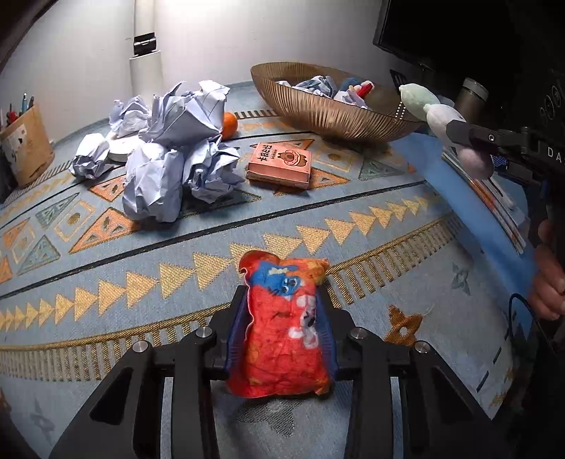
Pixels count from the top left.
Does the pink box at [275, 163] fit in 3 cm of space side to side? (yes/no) no
